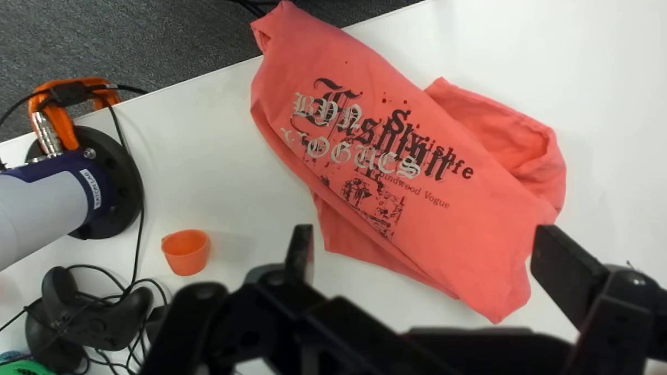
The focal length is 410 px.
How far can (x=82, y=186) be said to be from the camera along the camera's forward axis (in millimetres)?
492

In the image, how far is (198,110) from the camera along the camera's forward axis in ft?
1.675

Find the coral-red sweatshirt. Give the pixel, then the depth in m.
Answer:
(474, 224), 0.454 m

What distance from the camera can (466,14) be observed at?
1.450 feet

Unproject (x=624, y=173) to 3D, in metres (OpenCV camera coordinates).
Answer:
(0.345, -0.017, 0.473)

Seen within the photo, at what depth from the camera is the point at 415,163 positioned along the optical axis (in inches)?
17.57

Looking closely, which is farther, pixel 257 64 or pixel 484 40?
pixel 257 64

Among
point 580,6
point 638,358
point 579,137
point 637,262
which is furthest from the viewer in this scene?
point 637,262

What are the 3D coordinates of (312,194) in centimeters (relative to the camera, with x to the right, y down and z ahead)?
(-2.5, 0.9, 49.4)

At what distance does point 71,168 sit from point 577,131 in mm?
596

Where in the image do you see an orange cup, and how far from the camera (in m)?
(186, 253), 0.545 m

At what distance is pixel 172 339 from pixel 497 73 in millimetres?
456

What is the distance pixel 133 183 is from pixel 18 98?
3.554 ft

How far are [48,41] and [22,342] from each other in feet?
3.165

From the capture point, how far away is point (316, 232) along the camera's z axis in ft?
1.801

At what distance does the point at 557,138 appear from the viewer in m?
0.470

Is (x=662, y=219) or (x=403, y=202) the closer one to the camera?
(x=403, y=202)

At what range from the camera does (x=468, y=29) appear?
44.6 cm

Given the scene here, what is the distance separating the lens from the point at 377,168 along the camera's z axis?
1.472 ft
